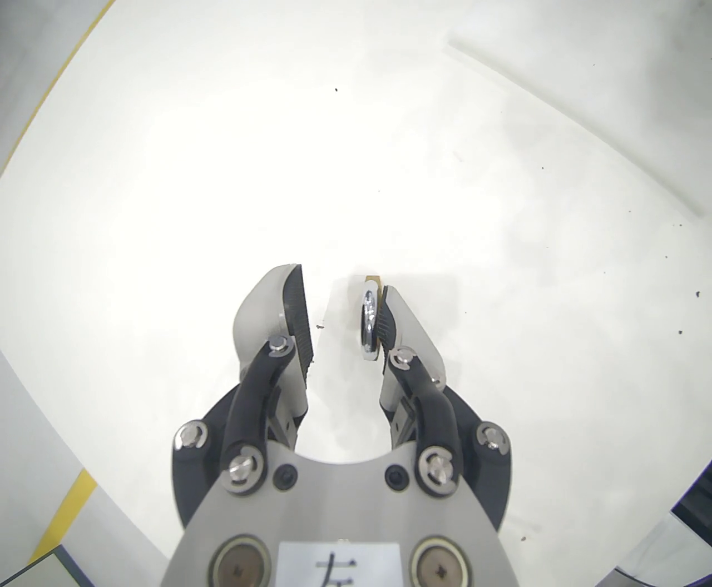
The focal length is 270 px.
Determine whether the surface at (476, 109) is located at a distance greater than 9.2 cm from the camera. Yes
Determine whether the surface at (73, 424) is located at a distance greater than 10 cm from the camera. Yes
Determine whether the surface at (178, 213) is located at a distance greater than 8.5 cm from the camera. Yes
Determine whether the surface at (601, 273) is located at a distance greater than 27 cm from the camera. No
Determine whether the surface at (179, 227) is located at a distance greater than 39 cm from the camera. No
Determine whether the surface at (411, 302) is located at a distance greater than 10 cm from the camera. Yes
